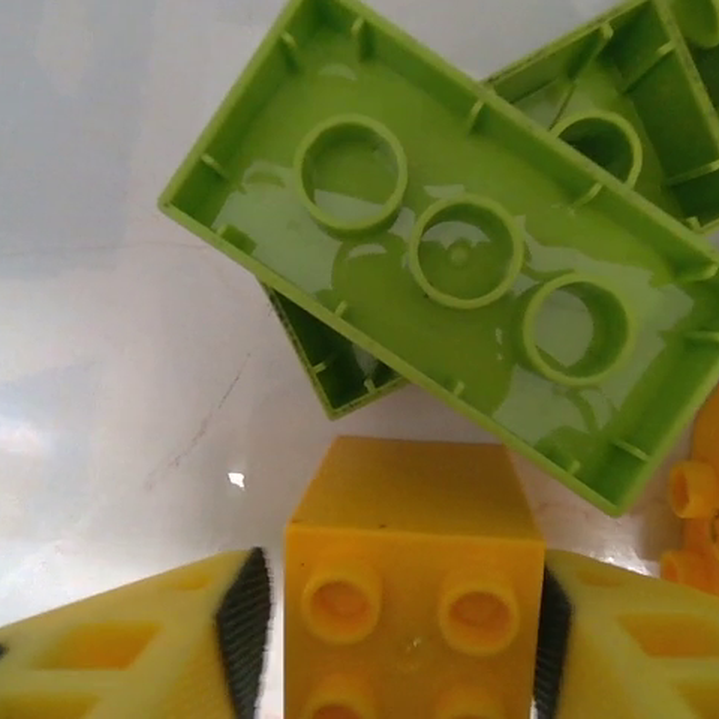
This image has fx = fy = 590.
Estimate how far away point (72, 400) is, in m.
0.11
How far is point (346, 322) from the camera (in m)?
0.07
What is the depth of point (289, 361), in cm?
10.8
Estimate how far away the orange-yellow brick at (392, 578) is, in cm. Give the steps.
Actual span ≈ 2.9 cm
Edges: (285, 578), (541, 578)
Span in the image = 541 - 285 = 256 px
Depth = focal length × actual span / span in the image = 590 × 2.9 / 256 = 6.7 cm
